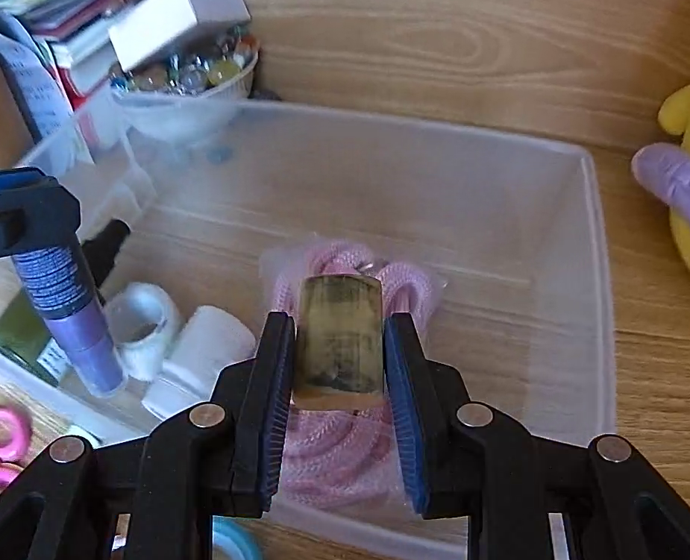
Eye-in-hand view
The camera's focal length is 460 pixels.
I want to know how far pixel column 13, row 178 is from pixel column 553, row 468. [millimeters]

171 millimeters

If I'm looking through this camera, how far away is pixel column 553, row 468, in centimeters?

7.2 centimeters

